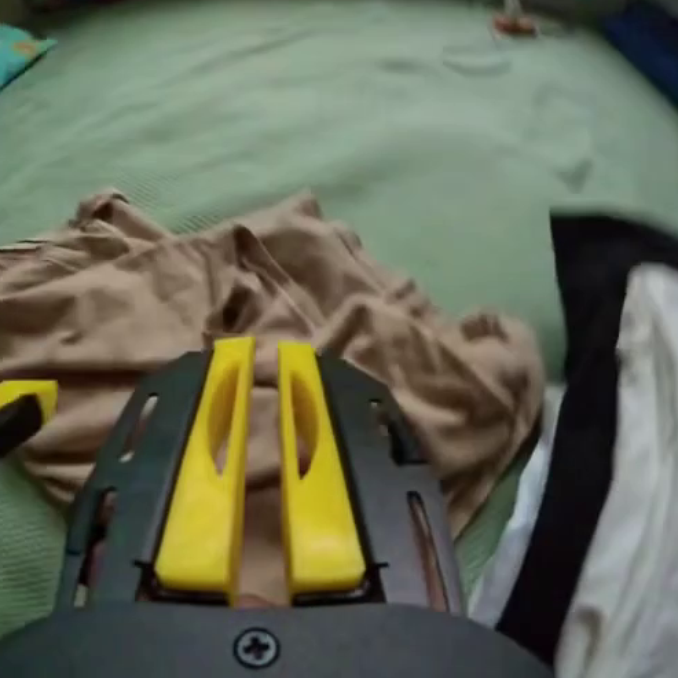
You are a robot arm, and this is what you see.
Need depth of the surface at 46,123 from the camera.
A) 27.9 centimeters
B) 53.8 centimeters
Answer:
B
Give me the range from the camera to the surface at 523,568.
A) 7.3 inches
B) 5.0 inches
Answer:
A
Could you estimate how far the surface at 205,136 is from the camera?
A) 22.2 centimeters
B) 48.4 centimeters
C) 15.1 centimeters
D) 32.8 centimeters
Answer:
B
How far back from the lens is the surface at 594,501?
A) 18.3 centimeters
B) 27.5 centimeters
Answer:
A
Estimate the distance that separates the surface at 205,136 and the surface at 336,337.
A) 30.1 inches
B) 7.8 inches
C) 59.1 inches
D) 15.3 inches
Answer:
D
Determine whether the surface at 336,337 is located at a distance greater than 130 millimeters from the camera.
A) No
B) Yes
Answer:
B
